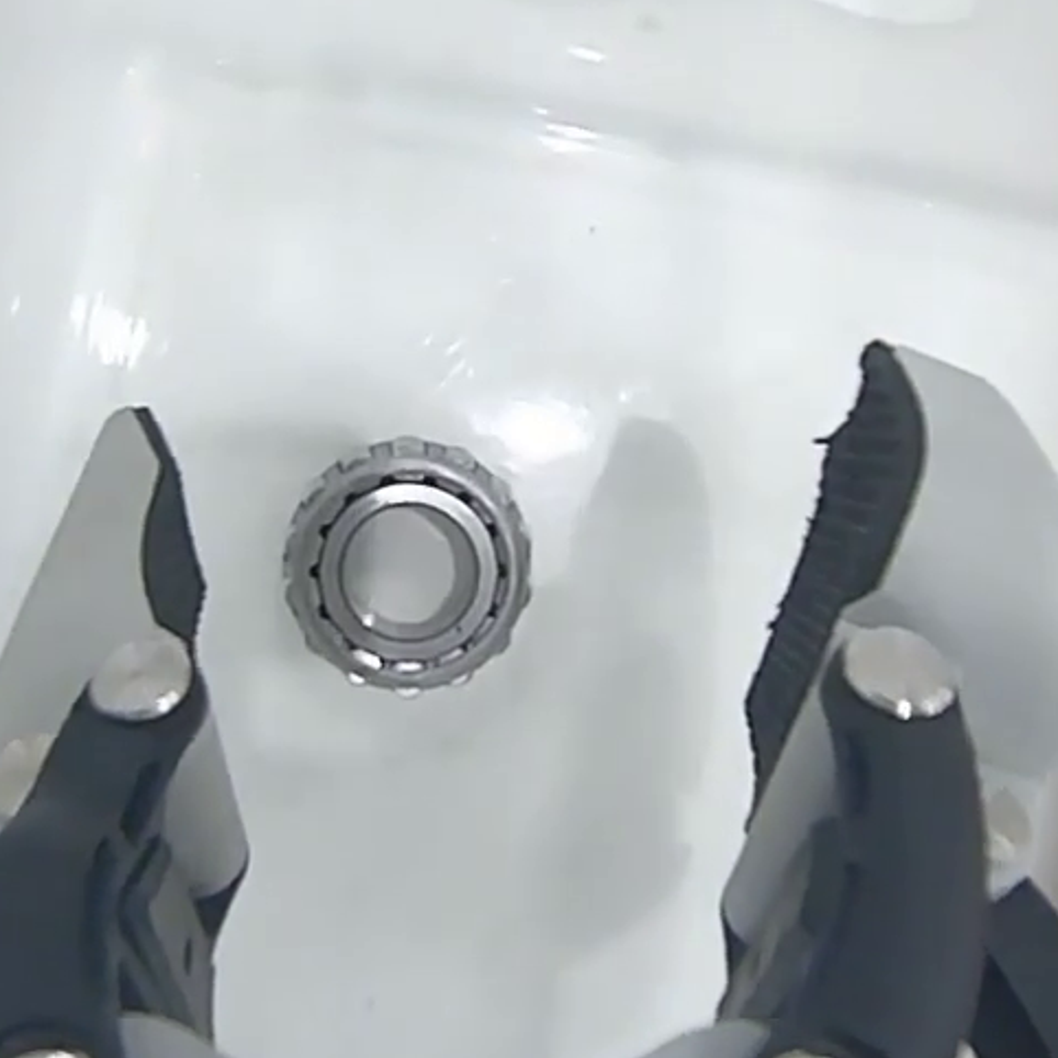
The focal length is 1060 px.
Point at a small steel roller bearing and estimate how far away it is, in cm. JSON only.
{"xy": [413, 589], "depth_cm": 16.0}
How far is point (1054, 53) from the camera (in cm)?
12.7
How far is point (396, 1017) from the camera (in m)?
0.16
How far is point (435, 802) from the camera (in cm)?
16.5
